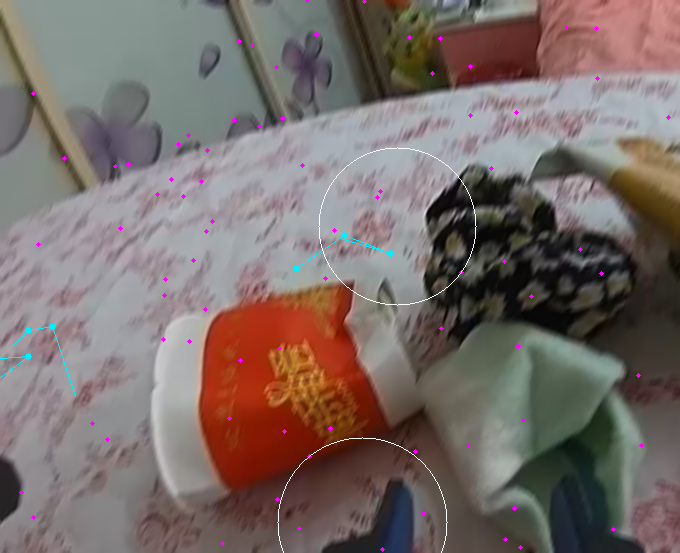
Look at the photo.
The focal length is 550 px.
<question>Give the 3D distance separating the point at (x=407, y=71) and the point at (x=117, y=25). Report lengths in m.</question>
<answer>1.373</answer>
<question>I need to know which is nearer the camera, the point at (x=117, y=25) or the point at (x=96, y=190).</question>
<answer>point at (x=96, y=190)</answer>
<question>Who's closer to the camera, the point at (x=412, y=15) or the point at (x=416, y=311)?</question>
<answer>point at (x=416, y=311)</answer>
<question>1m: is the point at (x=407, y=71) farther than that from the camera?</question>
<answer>yes</answer>
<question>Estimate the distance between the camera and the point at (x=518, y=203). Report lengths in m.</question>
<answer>0.170</answer>
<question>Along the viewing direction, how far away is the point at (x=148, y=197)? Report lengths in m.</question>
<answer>0.493</answer>
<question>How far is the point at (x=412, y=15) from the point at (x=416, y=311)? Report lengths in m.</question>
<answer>2.188</answer>
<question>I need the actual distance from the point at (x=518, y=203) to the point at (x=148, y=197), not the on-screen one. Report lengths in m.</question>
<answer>0.405</answer>
